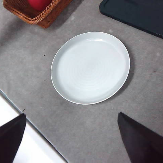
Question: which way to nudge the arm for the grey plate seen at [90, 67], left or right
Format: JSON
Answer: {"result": "right"}

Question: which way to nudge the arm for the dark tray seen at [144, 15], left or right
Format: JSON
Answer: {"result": "right"}

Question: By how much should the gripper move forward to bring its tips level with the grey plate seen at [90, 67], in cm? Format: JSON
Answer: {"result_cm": 24.8}

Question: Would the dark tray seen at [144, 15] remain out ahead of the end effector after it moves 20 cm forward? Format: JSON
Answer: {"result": true}

